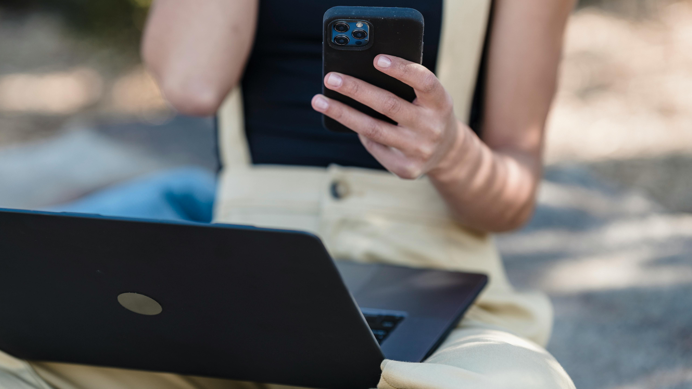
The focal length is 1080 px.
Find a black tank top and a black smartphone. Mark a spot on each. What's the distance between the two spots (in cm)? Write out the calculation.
Black tank top: pixel (302, 41), depth ≈ 103.0 cm
Black smartphone: pixel (367, 44), depth ≈ 78.8 cm
Gap across the image ≈ 5.2 cm
Depth gap = 103.0 − 78.8 = 24.2 cm
Total distance = √(gap across the image² + depth gap²) = √(5.2² + 24.2²) = 24.8 cm
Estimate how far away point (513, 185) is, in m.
0.961
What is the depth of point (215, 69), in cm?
102.3
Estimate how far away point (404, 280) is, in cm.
90.3
